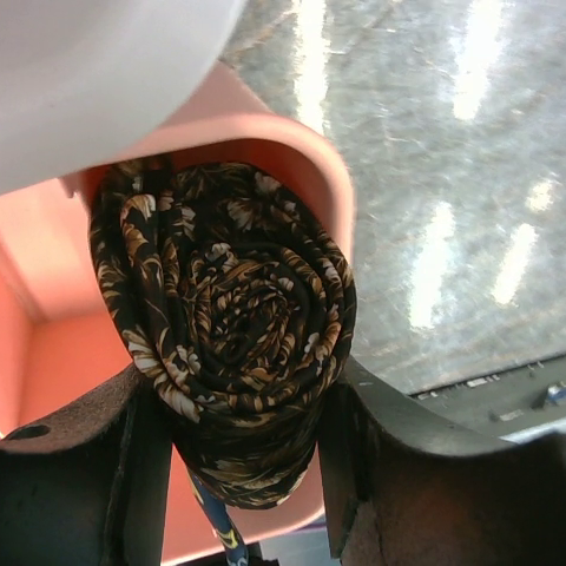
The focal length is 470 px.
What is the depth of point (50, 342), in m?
0.212
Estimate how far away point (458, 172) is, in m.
0.225
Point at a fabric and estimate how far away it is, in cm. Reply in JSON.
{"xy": [226, 288], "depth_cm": 10.4}
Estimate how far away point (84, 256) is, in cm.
20.4
